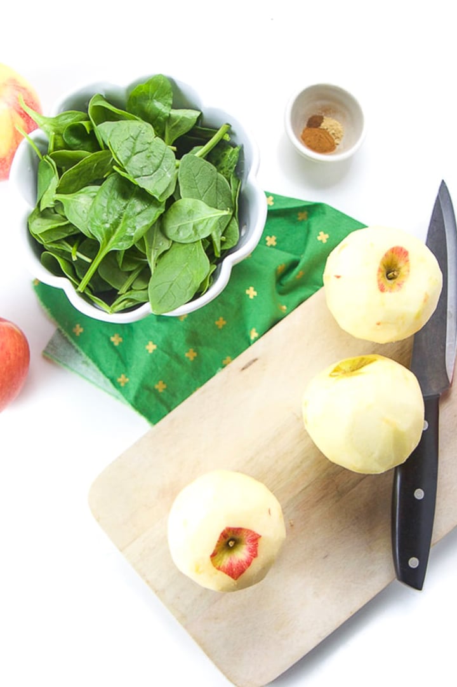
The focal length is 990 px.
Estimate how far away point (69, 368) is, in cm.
66.9
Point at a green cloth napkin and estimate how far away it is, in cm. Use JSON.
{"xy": [208, 330], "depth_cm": 65.8}
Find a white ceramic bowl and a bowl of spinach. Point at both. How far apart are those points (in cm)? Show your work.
White ceramic bowl: at (246, 197), depth ≈ 61.0 cm
Bowl of spinach: at (138, 197), depth ≈ 57.1 cm
Gap across the image ≈ 6.3 cm
Depth gap = 61.0 - 57.1 = 3.9 cm
Straight-line distance = sqrt(gap across the image^2 + depth gap^2) = sqrt(6.3^2 + 3.9^2) = 7.4 cm
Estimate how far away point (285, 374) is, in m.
0.638
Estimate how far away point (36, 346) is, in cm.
67.9
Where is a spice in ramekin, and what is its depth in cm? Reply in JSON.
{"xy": [322, 133], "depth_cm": 67.3}
